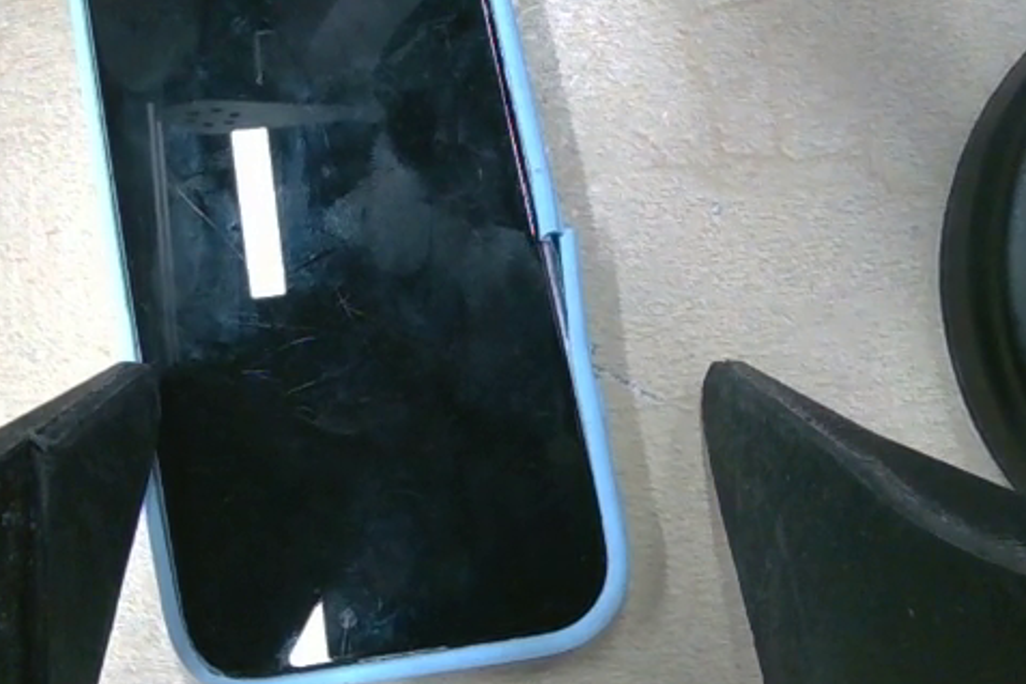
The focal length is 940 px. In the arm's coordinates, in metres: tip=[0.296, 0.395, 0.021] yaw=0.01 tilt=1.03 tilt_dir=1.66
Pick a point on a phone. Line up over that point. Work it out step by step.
Phone: at (383, 506)
Going straight down, the gripper lands at: (432, 380)
Offset right in the image ≈ -0.008 m
Offset up in the image ≈ -0.021 m
Image right, in the arm's axes = (cos(yaw), sin(yaw)) = (cos(0.01), sin(0.01)) = (1.000, 0.010)
Image up, in the arm's axes = (-sin(yaw), cos(yaw)) = (-0.010, 1.000)
Move = offset right · image right + offset up · image up = -0.008 · (1.000, 0.010) + (-0.021) · (-0.010, 1.000) = (-0.008, -0.021) m
New position = tip + move = (0.296, 0.395) + (-0.008, -0.021) = (0.288, 0.374) m
Distance to move = √((-0.008)² + (-0.021)²) = 0.022 m
Lined up to begin with (within 0.02 m)? 0.022 ≥ 0.02, so no
